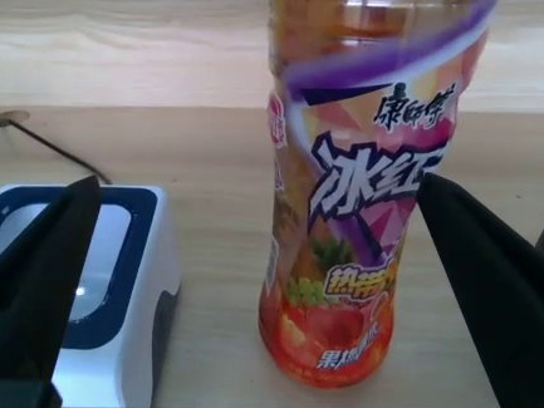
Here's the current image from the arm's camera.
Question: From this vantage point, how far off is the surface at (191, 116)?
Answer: roughly 453 millimetres

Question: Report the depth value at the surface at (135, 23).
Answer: roughly 423 millimetres

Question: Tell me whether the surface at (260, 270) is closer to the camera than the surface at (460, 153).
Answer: yep

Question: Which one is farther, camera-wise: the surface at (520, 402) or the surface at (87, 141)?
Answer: the surface at (87, 141)

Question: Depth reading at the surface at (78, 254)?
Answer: roughly 98 millimetres

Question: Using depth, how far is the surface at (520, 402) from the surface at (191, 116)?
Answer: roughly 417 millimetres

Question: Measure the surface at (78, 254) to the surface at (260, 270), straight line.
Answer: roughly 173 millimetres

